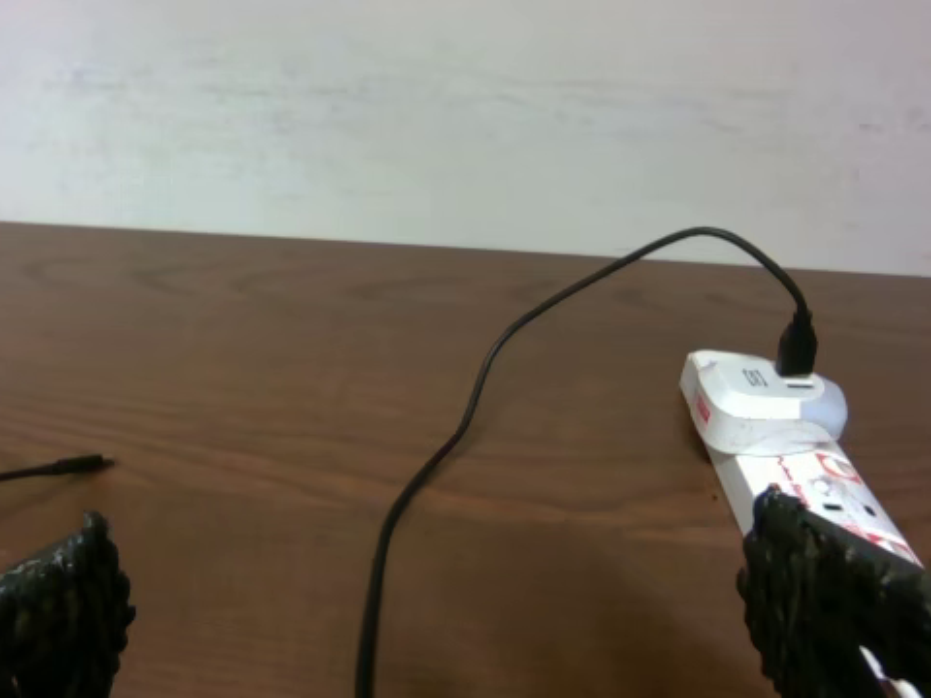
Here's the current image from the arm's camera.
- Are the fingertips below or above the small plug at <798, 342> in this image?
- The fingertips appear below the small plug at <798, 342> in the image.
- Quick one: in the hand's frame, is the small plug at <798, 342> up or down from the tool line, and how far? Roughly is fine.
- It's 0.06 metres down.
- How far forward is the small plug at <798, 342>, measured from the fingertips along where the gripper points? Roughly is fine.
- 0.23 metres ahead.
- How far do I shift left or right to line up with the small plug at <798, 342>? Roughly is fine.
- Should be 0.20 metres to the right.
